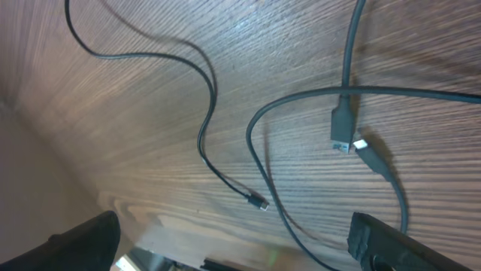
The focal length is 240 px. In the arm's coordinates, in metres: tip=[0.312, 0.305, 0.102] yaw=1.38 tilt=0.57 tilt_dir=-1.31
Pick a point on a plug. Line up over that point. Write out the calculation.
Plug: at (343, 124)
Going straight down, the gripper lands at: (319, 99)
Gap right in the picture ≈ 0.020 m
Gap up in the picture ≈ -0.012 m
Picture right, in the arm's axes = (cos(yaw), sin(yaw)) = (cos(1.38), sin(1.38)) = (0.190, 0.982)
Picture up, in the arm's axes = (-sin(yaw), cos(yaw)) = (-0.982, 0.190)
Move = gap right × picture right + gap up × picture up = 0.020 × (0.190, 0.982) + (-0.012) × (-0.982, 0.190) = (0.016, 0.017) m
Target = tip + move = (0.312, 0.305) + (0.016, 0.017) = (0.328, 0.322) m
Distance to move = √(0.016² + 0.017²) = 0.023 m
Lined up already (within 0.02 m)? 0.023 ≥ 0.02, so no
